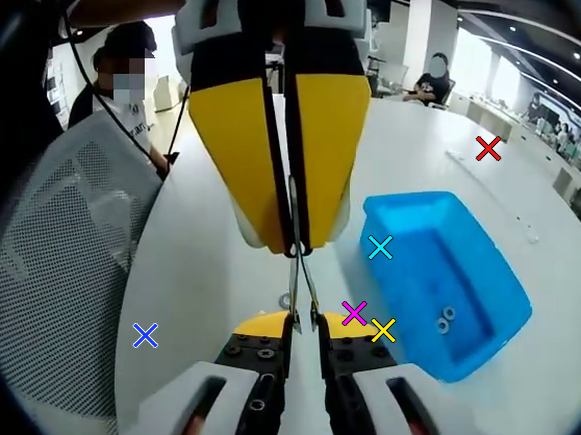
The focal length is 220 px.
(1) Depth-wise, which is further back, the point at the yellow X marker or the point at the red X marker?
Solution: point at the red X marker
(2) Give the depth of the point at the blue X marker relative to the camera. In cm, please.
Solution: 14.0
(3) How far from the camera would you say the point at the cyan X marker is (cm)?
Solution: 17.0
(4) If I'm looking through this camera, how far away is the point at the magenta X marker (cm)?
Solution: 16.4
